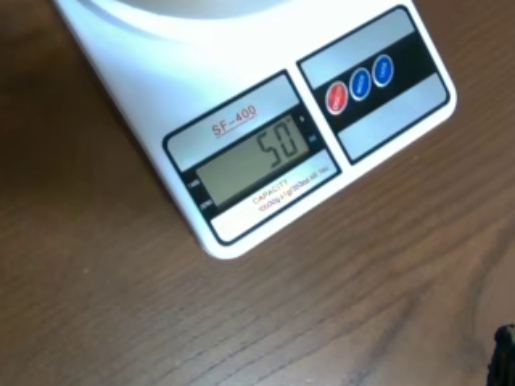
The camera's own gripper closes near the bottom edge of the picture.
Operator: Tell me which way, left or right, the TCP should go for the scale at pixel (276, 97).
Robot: Right, as far as I can tell.
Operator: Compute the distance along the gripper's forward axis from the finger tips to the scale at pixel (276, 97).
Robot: 16.1 centimeters more.
